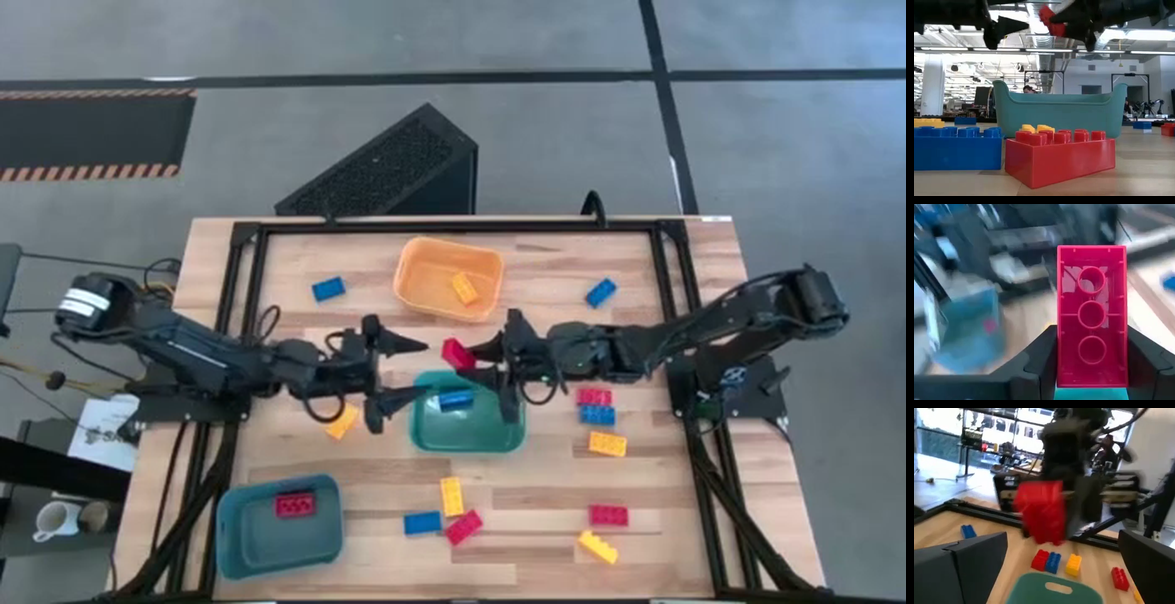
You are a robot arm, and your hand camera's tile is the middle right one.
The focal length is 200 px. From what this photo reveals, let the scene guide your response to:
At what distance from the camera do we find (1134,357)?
7.4cm

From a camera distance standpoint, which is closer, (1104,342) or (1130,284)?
(1104,342)

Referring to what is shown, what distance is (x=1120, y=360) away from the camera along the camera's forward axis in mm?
87

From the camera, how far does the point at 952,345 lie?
47.8 centimetres

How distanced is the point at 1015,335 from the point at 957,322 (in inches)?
6.72

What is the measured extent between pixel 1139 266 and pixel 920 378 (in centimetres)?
59.2

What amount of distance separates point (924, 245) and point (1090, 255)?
1.693ft

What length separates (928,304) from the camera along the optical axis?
54.7 cm

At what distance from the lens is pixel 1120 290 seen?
9.2 cm

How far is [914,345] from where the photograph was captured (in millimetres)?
571

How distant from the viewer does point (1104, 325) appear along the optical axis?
0.097m

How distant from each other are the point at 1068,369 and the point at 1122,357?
0.085ft

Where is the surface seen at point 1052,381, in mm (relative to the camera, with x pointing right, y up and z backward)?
(4, -33, -82)

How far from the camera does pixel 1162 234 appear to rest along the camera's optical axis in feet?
2.031

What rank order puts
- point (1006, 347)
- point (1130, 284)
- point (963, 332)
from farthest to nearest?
point (963, 332), point (1130, 284), point (1006, 347)

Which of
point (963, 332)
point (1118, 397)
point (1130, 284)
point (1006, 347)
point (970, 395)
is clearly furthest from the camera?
point (963, 332)

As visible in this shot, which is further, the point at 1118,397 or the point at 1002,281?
the point at 1002,281

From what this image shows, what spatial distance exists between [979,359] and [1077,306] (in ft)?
1.136

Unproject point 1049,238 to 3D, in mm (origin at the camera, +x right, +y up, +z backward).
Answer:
(6, 65, -204)

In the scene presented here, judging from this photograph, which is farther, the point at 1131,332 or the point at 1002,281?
the point at 1002,281

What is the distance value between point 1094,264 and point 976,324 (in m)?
0.495

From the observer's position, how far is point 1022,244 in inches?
7.98

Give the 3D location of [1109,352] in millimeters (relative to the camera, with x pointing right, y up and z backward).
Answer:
(32, -25, -94)
